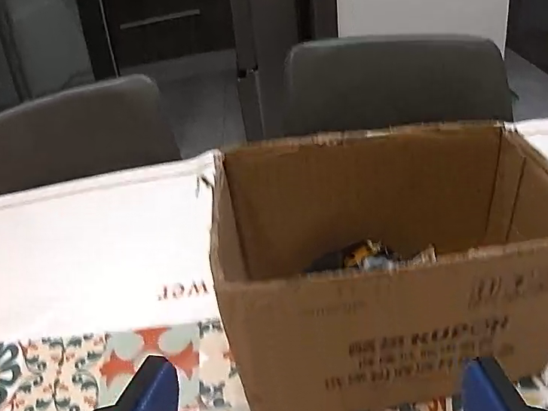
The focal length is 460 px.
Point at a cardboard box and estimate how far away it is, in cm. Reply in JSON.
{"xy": [331, 343], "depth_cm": 26.0}
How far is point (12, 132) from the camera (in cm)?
59.1
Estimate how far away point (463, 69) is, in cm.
69.0
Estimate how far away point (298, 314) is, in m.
0.240
